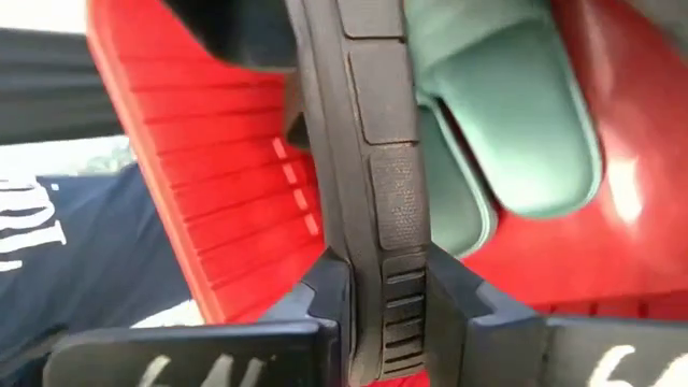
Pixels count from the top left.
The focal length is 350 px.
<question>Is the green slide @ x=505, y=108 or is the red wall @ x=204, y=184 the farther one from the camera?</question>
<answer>red wall</answer>
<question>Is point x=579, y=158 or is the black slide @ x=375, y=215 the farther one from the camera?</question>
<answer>point x=579, y=158</answer>
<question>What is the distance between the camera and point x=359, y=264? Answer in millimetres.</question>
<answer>87</answer>
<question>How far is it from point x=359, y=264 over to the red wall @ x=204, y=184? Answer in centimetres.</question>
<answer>27.8</answer>
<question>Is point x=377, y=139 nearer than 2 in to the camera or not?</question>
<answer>no</answer>
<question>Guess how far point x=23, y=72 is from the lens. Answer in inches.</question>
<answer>69.2</answer>
